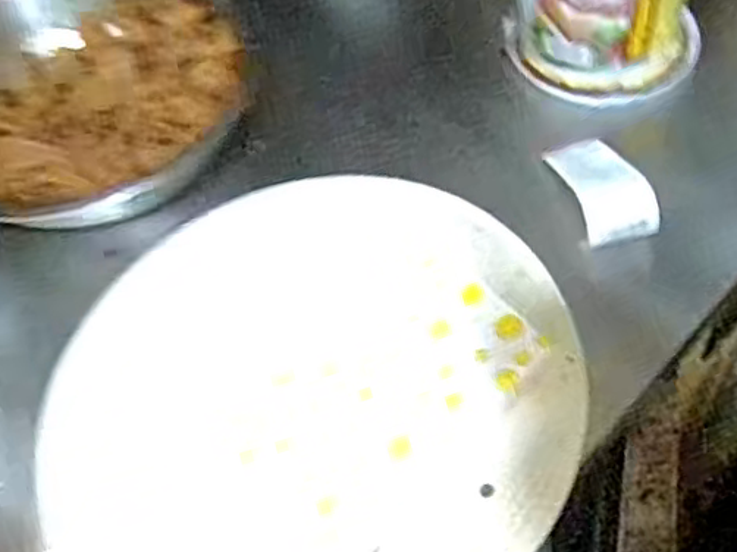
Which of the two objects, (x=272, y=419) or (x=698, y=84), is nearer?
(x=272, y=419)

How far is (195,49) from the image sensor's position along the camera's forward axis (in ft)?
2.570

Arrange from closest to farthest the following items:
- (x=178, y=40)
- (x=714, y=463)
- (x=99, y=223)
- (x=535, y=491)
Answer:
(x=535, y=491) → (x=99, y=223) → (x=178, y=40) → (x=714, y=463)

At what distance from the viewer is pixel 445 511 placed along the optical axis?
55.7 centimetres

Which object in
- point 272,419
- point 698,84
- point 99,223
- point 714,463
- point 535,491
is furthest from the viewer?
point 714,463

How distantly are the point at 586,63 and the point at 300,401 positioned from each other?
364mm

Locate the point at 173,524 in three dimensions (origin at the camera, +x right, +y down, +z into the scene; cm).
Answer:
(-12.3, 15.9, 58.1)

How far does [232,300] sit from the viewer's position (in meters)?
0.669

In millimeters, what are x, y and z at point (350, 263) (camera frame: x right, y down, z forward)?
(-13, -9, 667)

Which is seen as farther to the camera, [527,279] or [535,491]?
[527,279]

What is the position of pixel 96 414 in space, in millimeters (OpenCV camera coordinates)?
(-183, 94, 623)

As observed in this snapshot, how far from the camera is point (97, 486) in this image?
594mm

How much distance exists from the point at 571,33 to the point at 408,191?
18.8 centimetres

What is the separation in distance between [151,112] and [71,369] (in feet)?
0.784

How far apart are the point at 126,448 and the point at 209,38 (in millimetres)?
366

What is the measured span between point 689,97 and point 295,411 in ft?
1.813

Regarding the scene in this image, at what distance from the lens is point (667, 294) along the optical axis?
3.143 ft

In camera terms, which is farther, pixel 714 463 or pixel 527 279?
pixel 714 463

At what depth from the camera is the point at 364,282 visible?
65.8 centimetres

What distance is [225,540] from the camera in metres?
0.572

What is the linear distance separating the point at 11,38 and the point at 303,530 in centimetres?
51.6

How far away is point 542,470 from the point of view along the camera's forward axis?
22.05 inches

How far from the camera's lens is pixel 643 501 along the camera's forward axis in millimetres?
593
